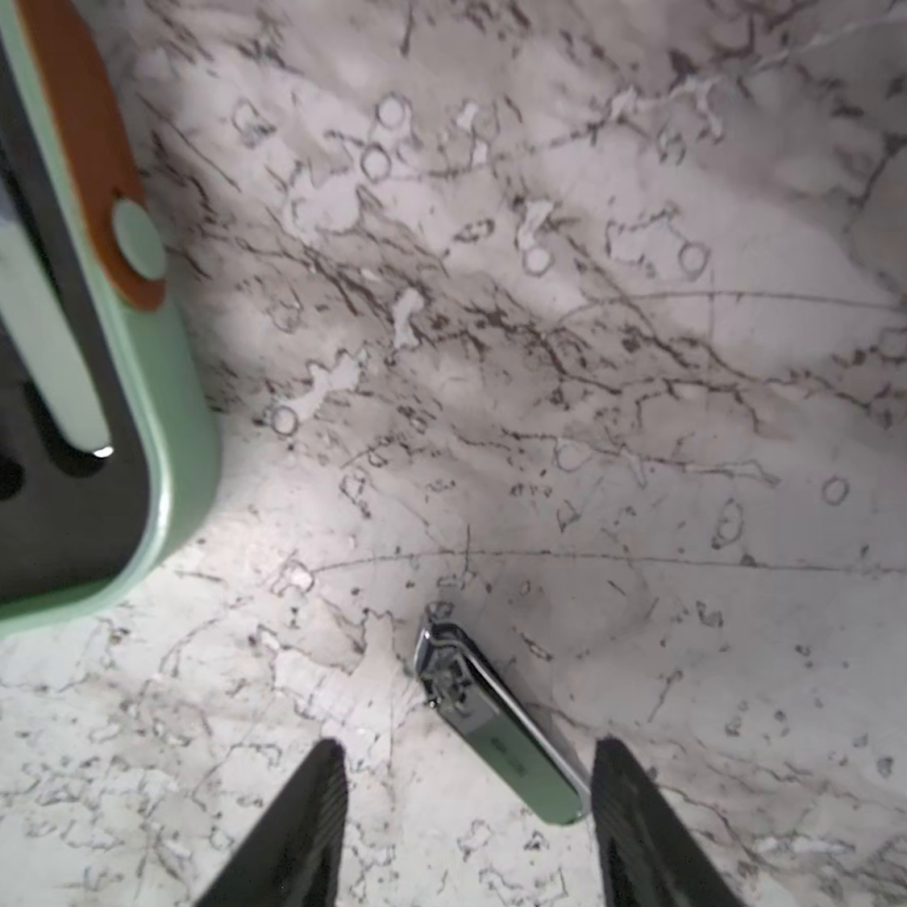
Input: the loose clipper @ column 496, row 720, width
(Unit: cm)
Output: 1.3
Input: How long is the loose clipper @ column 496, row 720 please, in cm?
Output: 5.6
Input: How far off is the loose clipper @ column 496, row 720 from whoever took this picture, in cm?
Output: 11.1
